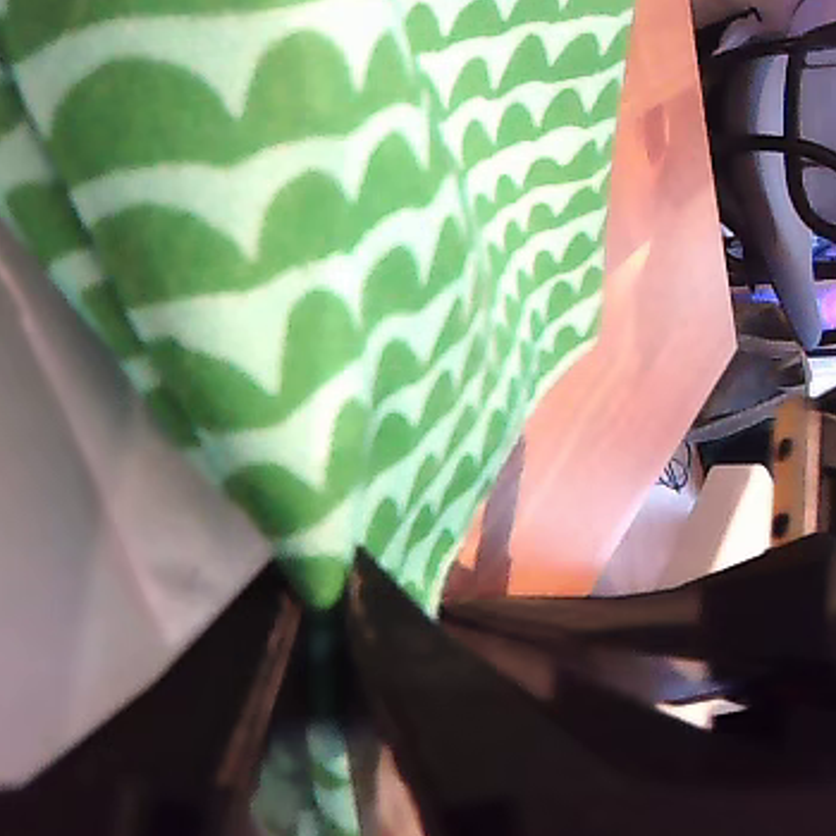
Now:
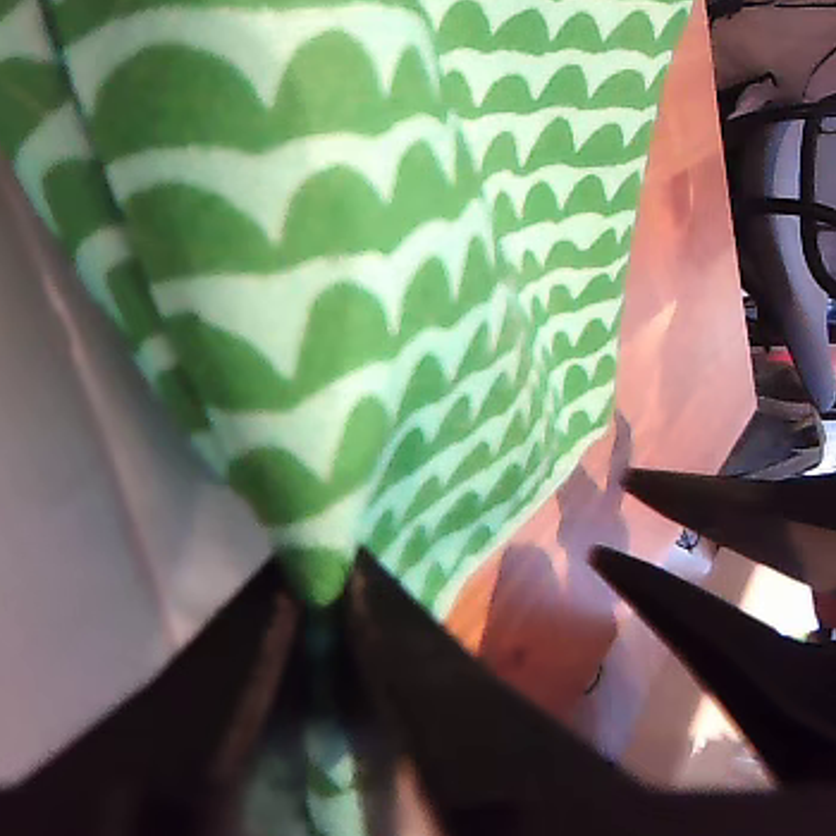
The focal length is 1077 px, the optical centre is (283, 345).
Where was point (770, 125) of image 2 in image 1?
[753, 61]
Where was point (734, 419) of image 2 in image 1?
[713, 361]
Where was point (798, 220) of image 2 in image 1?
[783, 157]
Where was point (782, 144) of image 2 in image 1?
[765, 80]
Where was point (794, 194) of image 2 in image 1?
[778, 131]
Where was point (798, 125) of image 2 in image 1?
[782, 60]
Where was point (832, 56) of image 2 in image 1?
out of view
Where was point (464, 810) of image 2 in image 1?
on the gripper
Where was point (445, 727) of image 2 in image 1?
on the gripper
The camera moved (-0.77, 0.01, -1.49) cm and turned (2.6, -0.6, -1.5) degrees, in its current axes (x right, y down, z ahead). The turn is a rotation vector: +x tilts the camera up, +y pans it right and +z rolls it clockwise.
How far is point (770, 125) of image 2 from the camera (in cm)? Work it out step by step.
In image 1: (753, 61)
Lens distortion: small
Without the rotation = (753, 61) rotated by (-2.6, 0.6, 1.5) degrees = (768, 124)
Shift in x = 768 - 770 = -2 px, too small to triangulate
Depth by eye ≈ 191.2 cm
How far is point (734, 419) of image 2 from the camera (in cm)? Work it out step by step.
In image 1: (713, 361)
Lens distortion: small
Without the rotation = (713, 361) rotated by (-2.6, 0.6, 1.5) degrees = (726, 422)
Shift in x = 726 - 734 = -8 px, too small to triangulate
Depth by eye ≈ 52.9 cm
